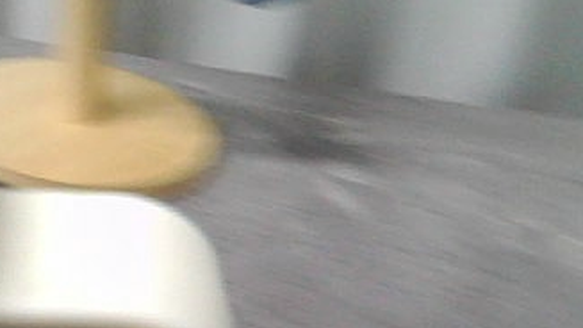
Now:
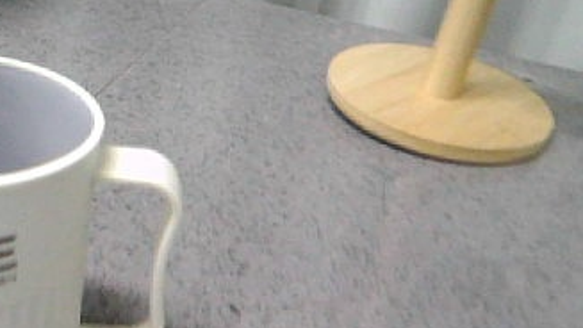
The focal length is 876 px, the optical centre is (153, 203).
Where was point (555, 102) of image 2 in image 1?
[222, 113]
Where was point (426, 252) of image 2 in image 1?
out of view
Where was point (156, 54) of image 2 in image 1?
out of view
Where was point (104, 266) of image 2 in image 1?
out of view
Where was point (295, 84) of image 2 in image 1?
out of view
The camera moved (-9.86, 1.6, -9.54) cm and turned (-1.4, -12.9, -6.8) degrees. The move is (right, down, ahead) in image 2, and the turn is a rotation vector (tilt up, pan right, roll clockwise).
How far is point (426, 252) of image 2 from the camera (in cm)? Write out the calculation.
Match in image 1: out of view, so can't triangulate
Estimated depth ≈ 38.2 cm
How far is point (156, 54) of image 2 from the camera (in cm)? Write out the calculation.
Match in image 1: out of view, so can't triangulate
Estimated depth ≈ 53.4 cm
